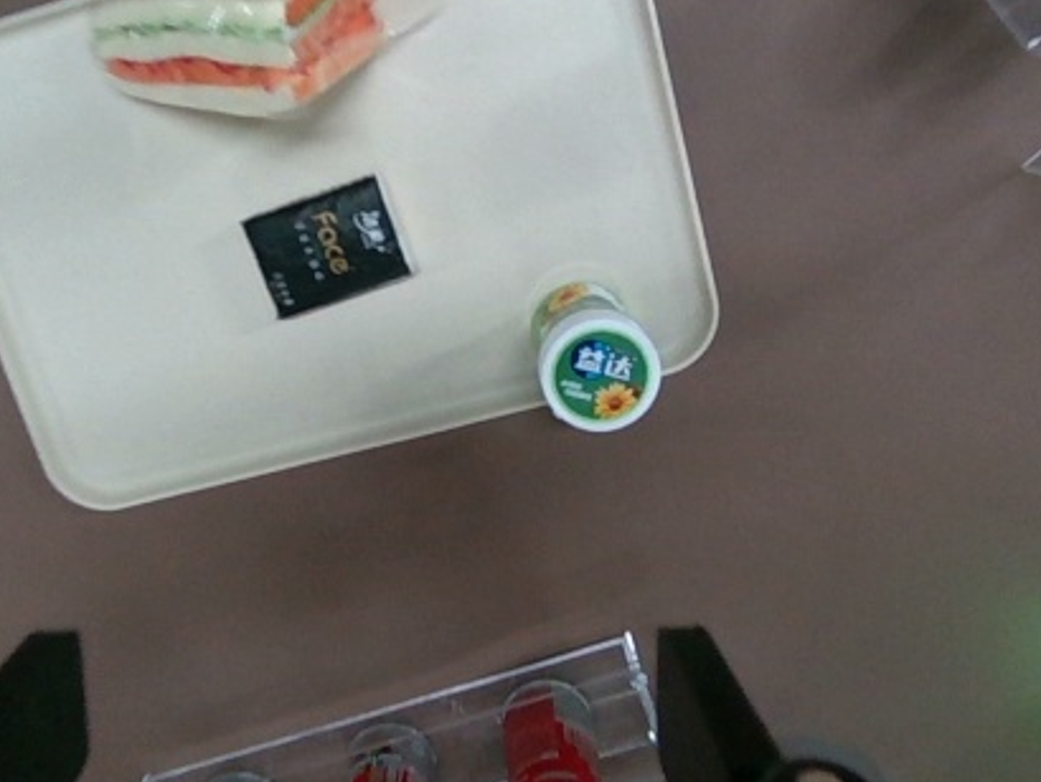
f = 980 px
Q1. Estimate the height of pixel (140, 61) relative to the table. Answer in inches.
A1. 1.6 inches

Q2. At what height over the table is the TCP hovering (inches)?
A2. 14.7 inches

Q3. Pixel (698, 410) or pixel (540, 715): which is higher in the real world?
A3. pixel (540, 715)

